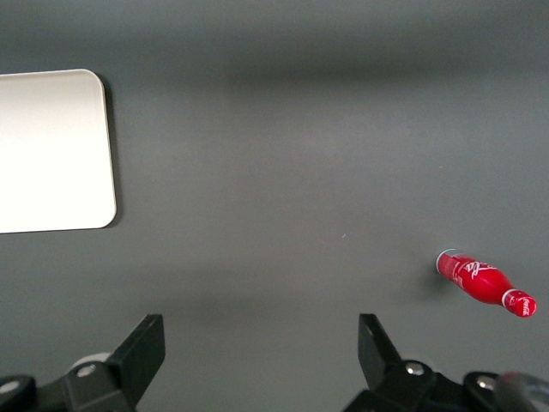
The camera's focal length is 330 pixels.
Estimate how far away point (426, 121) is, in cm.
53.9
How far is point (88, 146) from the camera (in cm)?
55.6
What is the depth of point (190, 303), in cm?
57.6
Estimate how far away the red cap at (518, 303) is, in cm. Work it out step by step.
Real size ≈ 2.7 cm
Edge pixels: (513, 312), (525, 292)
Apparent size = √((525 − 513)² + (312 − 292)²) = 23 px
Depth = focal length × real size / apparent size = 330 × 2.7 / 23 = 38.7 cm
